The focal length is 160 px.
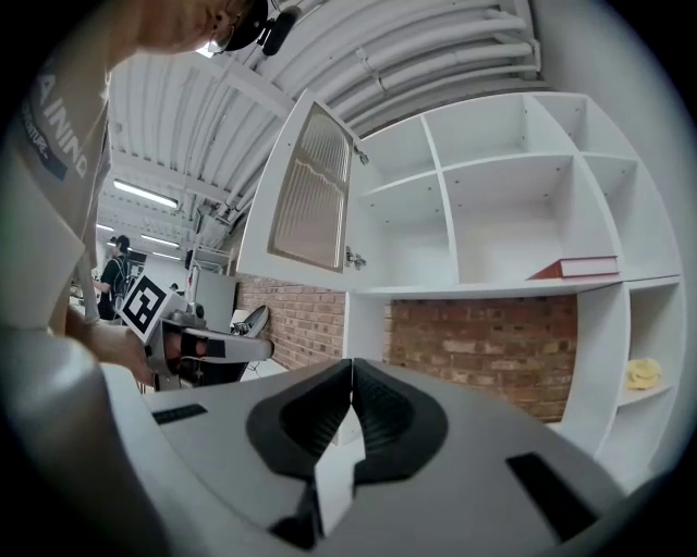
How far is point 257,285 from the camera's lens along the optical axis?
159.3 centimetres

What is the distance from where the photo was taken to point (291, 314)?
114.3 centimetres

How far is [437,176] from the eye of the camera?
386 mm

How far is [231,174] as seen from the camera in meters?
1.808

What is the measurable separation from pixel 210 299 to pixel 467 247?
2.426 metres

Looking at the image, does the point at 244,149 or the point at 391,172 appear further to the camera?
the point at 244,149

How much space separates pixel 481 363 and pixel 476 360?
0.024 metres

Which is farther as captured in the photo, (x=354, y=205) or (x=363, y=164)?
(x=363, y=164)

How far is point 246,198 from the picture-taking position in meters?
1.781

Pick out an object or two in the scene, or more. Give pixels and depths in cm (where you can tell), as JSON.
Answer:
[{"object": "red book", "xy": [576, 267]}, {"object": "door", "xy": [310, 189], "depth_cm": 37.6}]

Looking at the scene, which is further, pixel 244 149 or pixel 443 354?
pixel 244 149

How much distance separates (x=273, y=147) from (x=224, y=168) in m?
2.416

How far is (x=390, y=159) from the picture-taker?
64.7 cm

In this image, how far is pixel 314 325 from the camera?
3.226 feet

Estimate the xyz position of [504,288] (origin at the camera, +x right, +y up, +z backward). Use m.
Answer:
(0.303, -0.019, -0.258)

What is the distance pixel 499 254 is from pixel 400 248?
1.202 ft

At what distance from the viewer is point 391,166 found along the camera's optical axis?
68.7 centimetres

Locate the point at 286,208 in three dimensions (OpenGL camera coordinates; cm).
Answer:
(-13.9, 15.2, -32.3)
